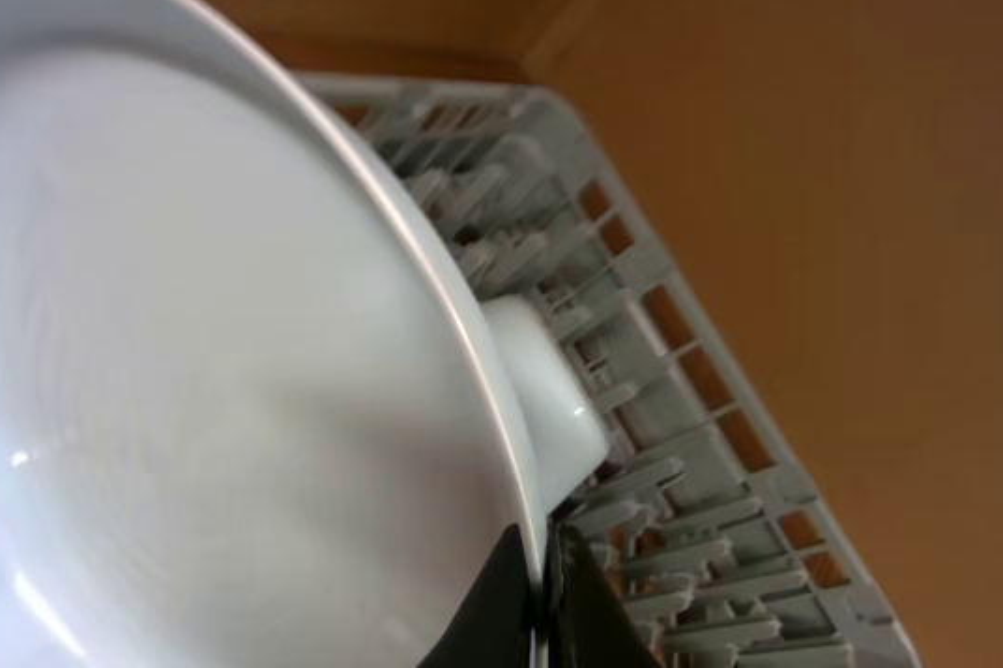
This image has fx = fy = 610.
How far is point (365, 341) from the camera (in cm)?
10.0
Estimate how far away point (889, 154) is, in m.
0.43
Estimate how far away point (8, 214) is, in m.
0.11
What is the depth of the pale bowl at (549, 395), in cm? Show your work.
Physical span ≈ 9.4 cm
Edge pixels: (524, 301), (578, 486)
Span in the image = √((578 − 524)² + (486 − 301)²) = 193 px
Depth = focal length × physical span ÷ span in the image = 610 × 9.4 ÷ 193 = 29.7 cm
